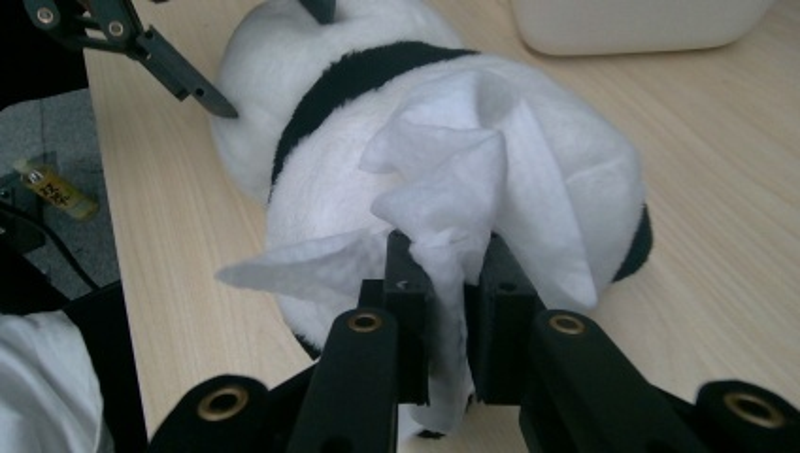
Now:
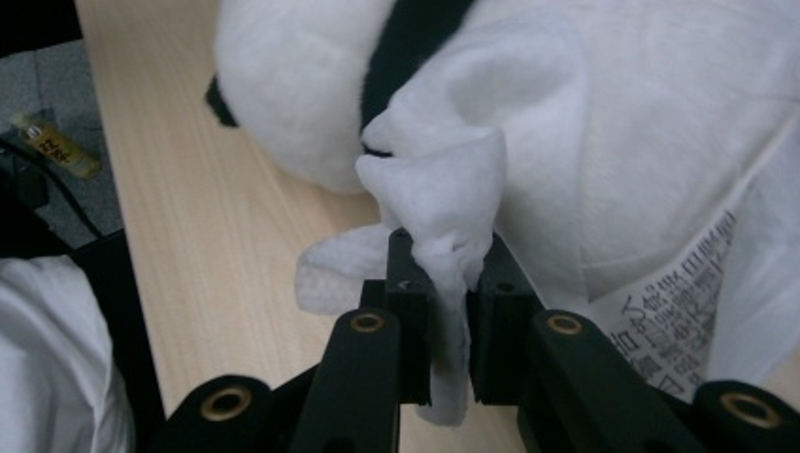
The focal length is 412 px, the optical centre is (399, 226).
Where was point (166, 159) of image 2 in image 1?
[164, 231]
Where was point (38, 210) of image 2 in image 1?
[33, 253]
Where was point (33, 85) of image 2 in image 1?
[37, 130]
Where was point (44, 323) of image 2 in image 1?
[38, 383]
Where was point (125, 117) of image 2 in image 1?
[127, 191]
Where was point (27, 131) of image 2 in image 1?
[29, 176]
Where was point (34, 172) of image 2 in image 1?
[33, 214]
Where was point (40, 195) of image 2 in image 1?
[37, 237]
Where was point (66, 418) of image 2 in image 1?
out of view
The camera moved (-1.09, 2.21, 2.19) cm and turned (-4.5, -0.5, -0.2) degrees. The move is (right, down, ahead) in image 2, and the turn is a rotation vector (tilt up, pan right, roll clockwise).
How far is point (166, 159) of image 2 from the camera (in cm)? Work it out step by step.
Same point in image 1: (164, 231)
Lens distortion: small
Without the rotation = (164, 231) rotated by (4.5, 0.5, 0.2) degrees = (168, 198)
Disparity in y = 198 - 159 = 39 px
Pixels from centre = 198 - 226 = -28 px
Depth = (focal length × move down - pixels from centre × move ahead) / disparity = (412 × 2.21 - (-28) × 2.19) / 39 = (910.52 - (-61.32)) / 39 = 971.84 / 39 = 24.9 cm
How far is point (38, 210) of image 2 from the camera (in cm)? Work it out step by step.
Same point in image 1: (33, 253)
Lens distortion: small
Without the rotation = (33, 253) rotated by (4.5, 0.5, 0.2) degrees = (40, 219)
Disparity in y = 219 - 210 = 9 px, too small to triangulate
Estimated depth ≈ 107.6 cm
